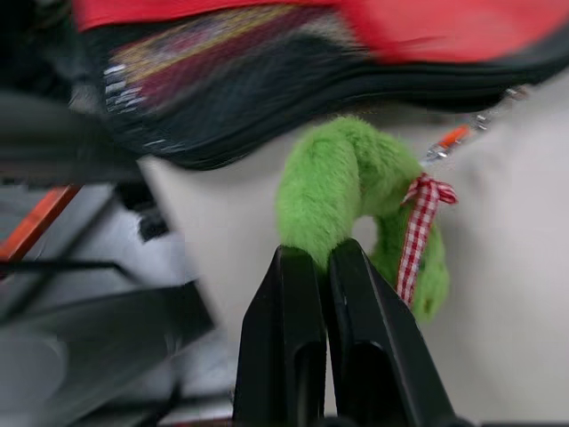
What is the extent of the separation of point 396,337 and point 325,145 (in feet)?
0.175

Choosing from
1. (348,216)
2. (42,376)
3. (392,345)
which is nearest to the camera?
(392,345)

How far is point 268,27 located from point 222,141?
57 mm

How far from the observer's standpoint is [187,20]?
16.0 centimetres

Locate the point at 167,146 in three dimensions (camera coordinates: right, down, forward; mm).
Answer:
(-47, -28, 148)

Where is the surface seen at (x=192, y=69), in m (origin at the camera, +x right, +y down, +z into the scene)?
(-0.039, -0.064, 0.156)

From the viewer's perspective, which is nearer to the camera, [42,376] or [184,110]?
[184,110]

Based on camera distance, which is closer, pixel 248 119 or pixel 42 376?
pixel 248 119

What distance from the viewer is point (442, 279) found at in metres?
0.120

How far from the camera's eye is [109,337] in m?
0.288

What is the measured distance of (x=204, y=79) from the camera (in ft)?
0.506

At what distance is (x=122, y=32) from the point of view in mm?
161

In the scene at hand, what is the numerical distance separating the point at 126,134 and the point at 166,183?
0.027 metres

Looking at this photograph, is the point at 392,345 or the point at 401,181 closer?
the point at 392,345

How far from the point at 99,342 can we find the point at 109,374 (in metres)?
0.027

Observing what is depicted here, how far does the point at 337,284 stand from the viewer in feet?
0.237

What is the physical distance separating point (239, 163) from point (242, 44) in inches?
2.12

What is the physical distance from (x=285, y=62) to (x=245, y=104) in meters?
0.025

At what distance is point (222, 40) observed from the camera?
15.7 cm

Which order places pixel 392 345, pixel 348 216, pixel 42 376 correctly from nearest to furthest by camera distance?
1. pixel 392 345
2. pixel 348 216
3. pixel 42 376

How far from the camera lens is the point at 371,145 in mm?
101

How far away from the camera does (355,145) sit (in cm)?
9.9

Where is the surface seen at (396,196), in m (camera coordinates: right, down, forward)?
(0.037, -0.005, 0.110)
